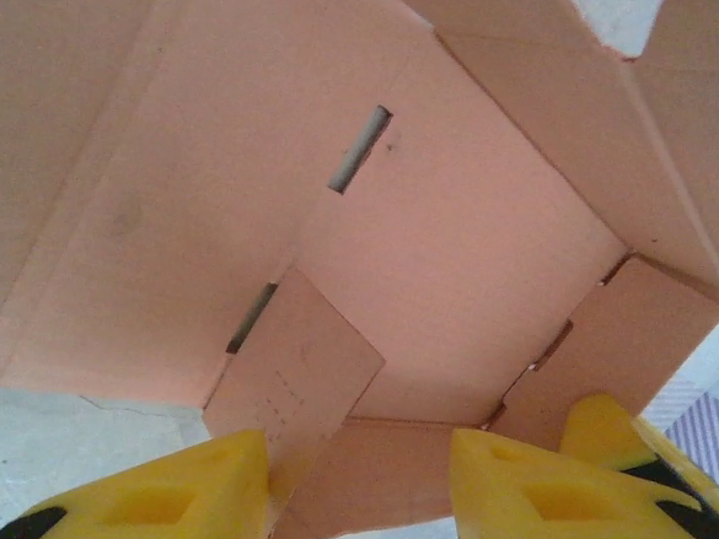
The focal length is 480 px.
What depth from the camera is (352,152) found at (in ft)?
0.335

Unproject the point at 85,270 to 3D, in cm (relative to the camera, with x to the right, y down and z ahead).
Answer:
(-5.0, 0.0, 8.7)

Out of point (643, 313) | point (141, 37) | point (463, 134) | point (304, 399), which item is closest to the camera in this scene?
point (141, 37)

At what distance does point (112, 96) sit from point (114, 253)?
0.029 m

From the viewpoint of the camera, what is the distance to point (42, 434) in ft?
0.331

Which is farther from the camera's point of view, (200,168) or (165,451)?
(165,451)

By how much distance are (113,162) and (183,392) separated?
59 millimetres

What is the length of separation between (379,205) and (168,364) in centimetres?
6.0

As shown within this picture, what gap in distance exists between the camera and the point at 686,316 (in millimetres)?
173

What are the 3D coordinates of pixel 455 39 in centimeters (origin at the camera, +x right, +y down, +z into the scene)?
(1.9, -4.6, 9.7)

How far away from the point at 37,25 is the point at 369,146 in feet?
0.199

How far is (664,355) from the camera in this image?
0.173 m

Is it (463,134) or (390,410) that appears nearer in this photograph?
(463,134)

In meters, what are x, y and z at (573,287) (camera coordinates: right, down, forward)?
(0.086, 0.007, 0.194)

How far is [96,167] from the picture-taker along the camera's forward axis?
3.10 inches

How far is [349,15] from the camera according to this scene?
8.7 centimetres

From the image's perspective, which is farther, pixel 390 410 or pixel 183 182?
pixel 390 410

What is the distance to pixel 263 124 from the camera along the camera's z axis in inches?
3.50

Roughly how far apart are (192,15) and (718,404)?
67.7 centimetres

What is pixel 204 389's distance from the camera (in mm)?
119

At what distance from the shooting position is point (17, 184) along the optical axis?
0.243ft

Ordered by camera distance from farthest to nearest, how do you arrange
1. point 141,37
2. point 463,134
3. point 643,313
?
point 643,313, point 463,134, point 141,37

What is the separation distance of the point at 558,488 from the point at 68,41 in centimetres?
9.6
